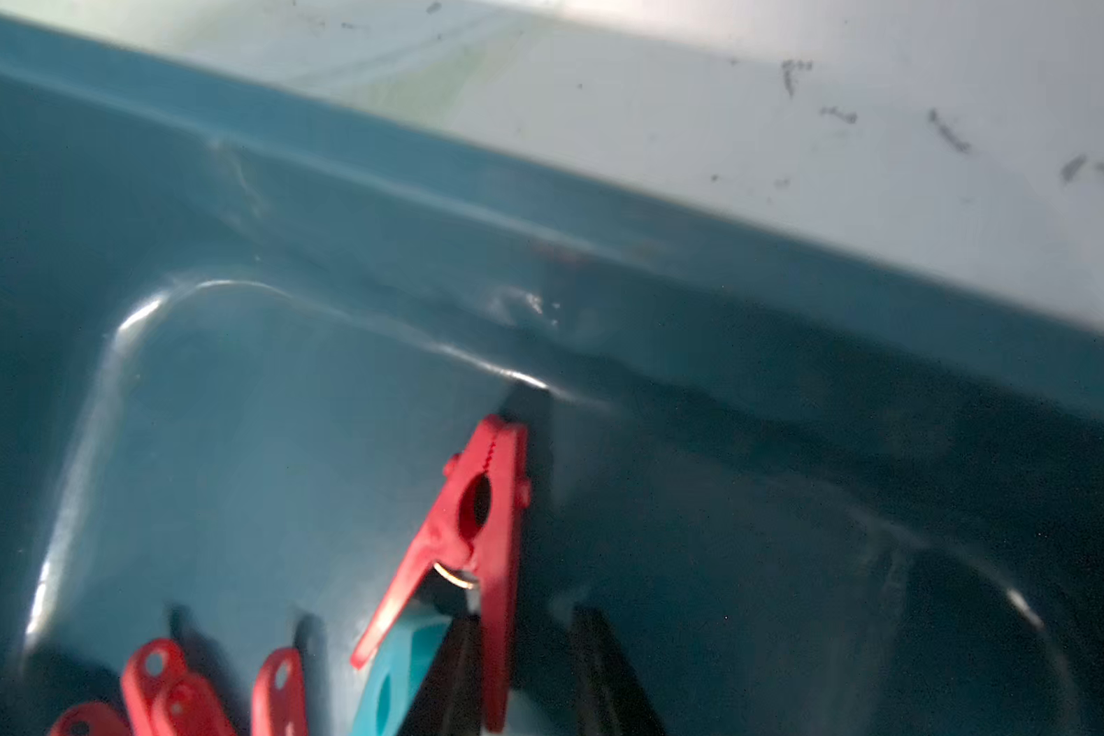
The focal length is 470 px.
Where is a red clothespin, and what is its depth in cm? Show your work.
Location: (278, 688)
Opposite edges: (252, 706), (305, 706)
Span in pixels = 305 - 252 = 53 px
True span ≈ 1.1 cm
Depth = focal length * true span / span in pixels = 470 * 1.1 / 53 = 9.8 cm
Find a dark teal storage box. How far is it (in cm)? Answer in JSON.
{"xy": [194, 298], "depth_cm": 11.5}
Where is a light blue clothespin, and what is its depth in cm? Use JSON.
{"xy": [404, 656], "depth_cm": 9.3}
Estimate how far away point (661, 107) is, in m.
0.104
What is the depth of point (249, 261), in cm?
10.9
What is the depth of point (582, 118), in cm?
10.7
